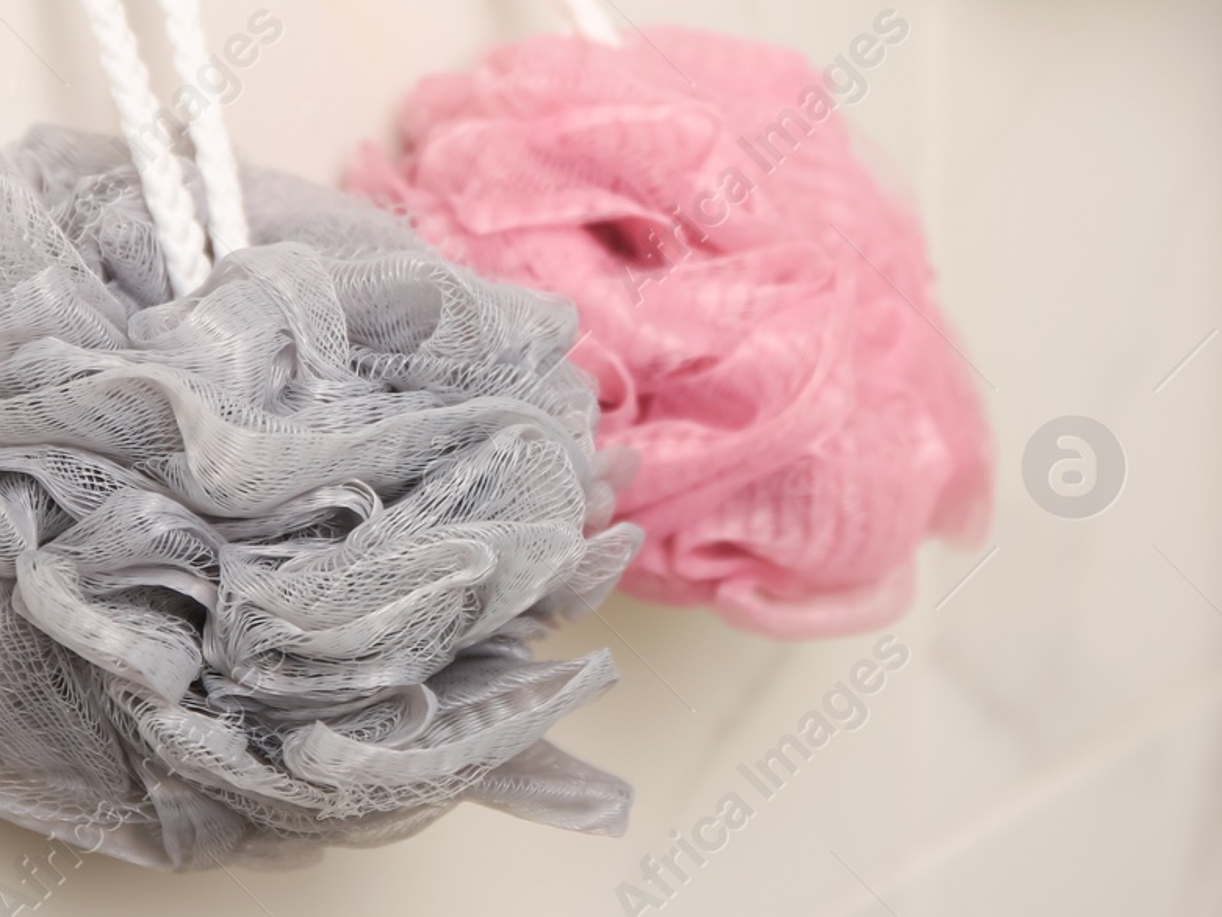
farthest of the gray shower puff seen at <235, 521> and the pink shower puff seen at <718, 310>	the pink shower puff
